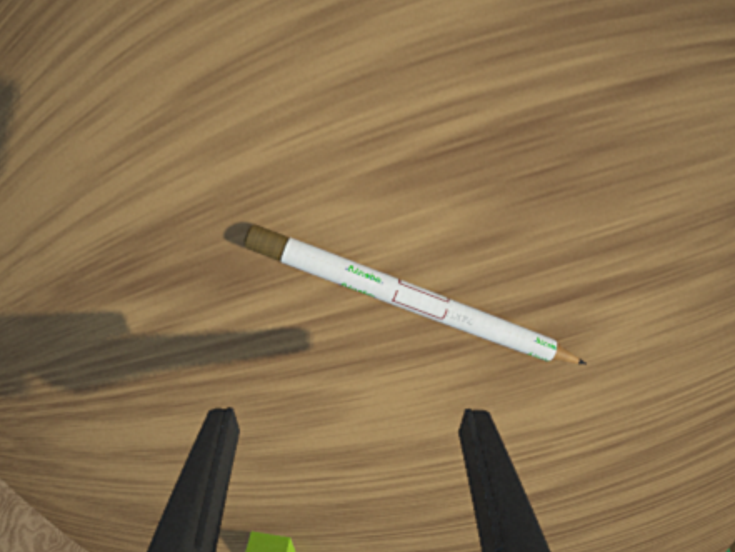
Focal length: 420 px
between the point at (85, 516) and the point at (400, 489) which is further from camera -> the point at (85, 516)
What's the distance to the pen at (404, 294) from the camera position? I need it in centimetres. -> 13.2 centimeters
ok so the point at (460, 332) and the point at (614, 49), which one is further away from the camera in this shot -> the point at (460, 332)
Checking: how far is the point at (710, 185) from the pen at (404, 294)? I need it in centimetres. -> 11.6 centimeters
